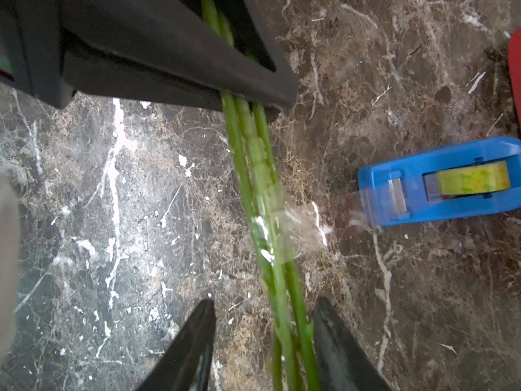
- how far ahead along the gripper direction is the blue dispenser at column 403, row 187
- 10.4 cm.
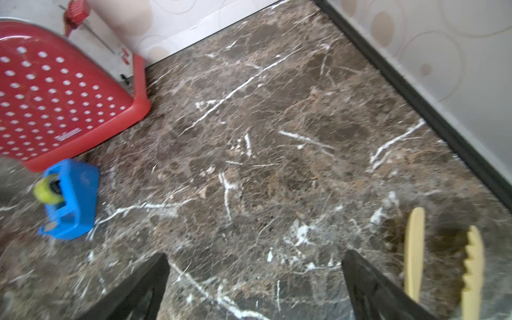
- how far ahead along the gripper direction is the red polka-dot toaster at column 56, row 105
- 21.7 cm.
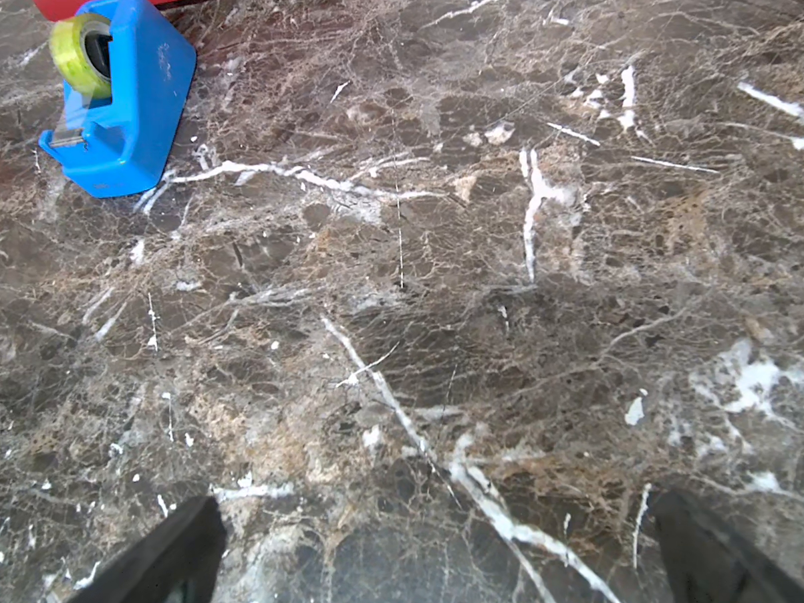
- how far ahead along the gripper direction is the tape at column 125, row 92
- 22.3 cm.
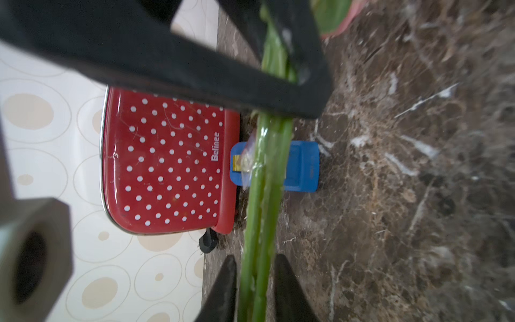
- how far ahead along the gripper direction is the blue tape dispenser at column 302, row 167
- 9.5 cm.
